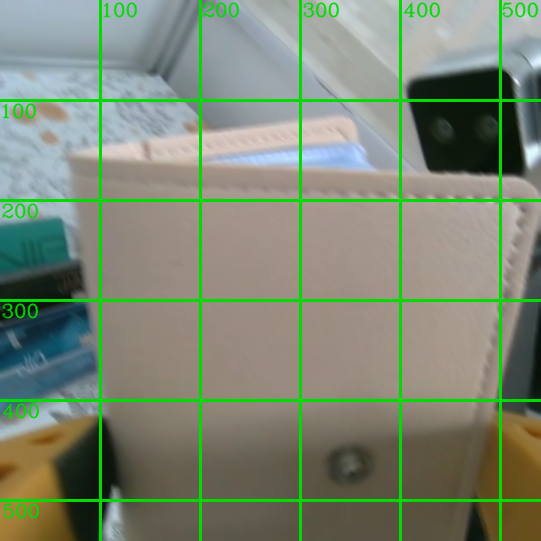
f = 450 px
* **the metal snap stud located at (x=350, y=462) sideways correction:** Right: 1.1 centimeters
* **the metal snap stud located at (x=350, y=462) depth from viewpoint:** 7.9 centimeters
